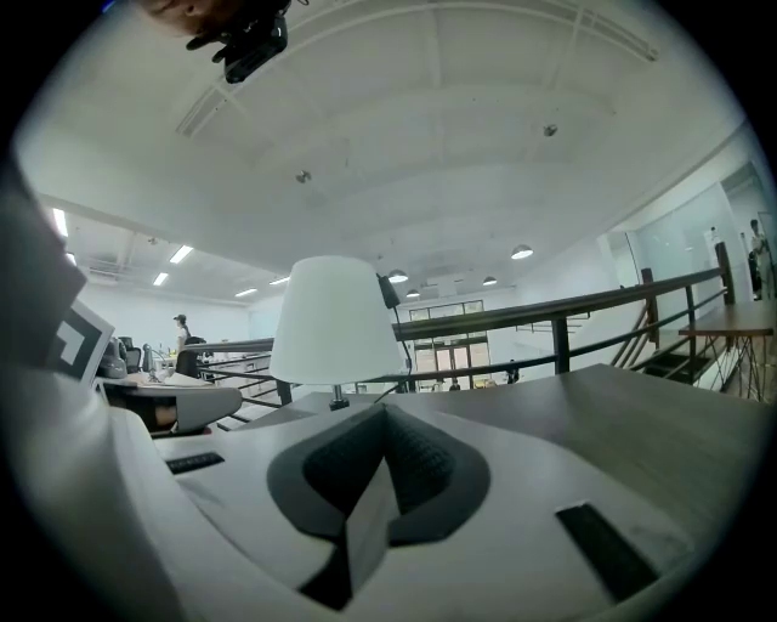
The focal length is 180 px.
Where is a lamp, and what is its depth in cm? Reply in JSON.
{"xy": [336, 318], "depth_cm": 21.9}
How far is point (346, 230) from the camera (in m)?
4.001
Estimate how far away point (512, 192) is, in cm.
295.1
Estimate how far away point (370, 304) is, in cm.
25.0
